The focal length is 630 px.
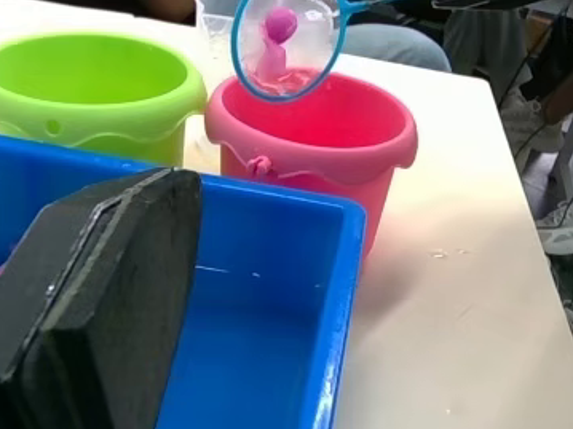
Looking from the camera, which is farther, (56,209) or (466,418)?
(466,418)

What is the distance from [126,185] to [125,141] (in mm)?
244

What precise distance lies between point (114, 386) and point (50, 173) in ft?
0.837

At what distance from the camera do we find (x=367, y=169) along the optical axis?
0.304 metres

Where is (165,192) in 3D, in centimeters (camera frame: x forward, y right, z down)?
(8.2, -1.5, -0.3)

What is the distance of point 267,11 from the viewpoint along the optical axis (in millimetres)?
322

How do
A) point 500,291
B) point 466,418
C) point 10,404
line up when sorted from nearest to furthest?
point 10,404 < point 466,418 < point 500,291

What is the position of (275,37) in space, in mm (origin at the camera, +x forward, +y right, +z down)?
(329, -5, -91)

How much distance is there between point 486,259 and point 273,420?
193mm

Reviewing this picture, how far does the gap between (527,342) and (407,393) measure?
0.085m

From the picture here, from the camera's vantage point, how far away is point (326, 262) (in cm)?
28.8

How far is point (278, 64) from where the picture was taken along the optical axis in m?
0.335

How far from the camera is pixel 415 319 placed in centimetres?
33.6

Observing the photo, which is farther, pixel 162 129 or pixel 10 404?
pixel 162 129

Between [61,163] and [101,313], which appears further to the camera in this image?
[61,163]

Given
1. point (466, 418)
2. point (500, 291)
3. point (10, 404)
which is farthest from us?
point (500, 291)

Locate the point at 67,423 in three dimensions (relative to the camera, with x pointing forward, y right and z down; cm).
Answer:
(6.3, -2.1, 2.0)

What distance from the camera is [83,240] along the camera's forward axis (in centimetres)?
7.0

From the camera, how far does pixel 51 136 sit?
30.7 centimetres

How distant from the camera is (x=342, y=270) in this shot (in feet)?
0.784

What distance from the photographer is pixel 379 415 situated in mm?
275

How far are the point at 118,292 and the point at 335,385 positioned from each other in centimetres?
13.9

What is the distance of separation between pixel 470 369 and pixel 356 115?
0.152 m
